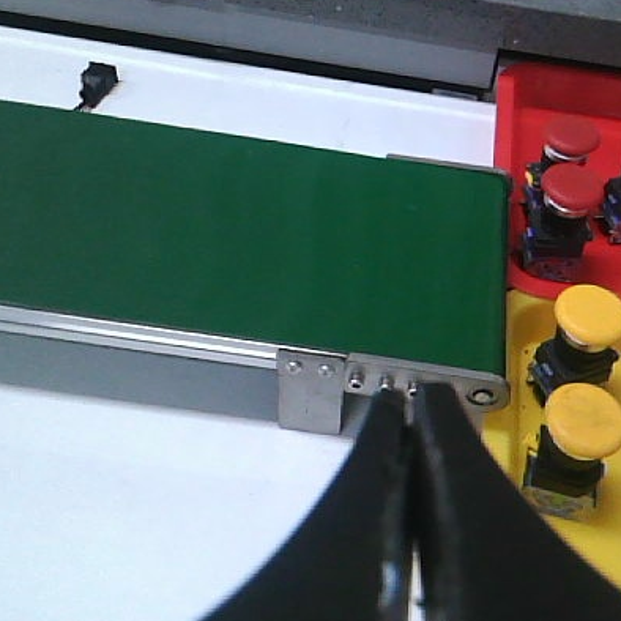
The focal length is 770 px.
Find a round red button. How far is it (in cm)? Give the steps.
Location: (572, 186)
Opposite edges: (552, 167), (593, 208)
Apparent size = √((593 − 552)² + (208 − 167)²) = 58 px
Real size ≈ 3.6 cm
Depth = focal length × real size ÷ apparent size = 770 × 3.6 ÷ 58 = 47.8 cm
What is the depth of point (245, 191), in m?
0.44
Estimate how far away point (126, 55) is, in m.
0.64
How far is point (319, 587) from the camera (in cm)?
6.7
